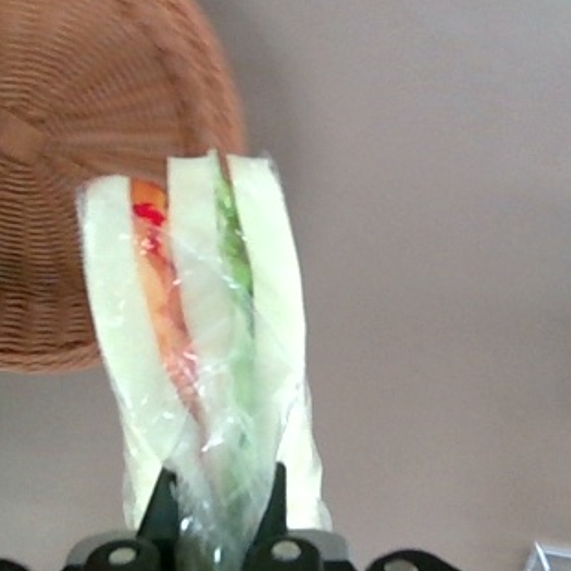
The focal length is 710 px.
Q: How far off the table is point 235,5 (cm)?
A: Relative to the table, the height of point 235,5 is 0 cm.
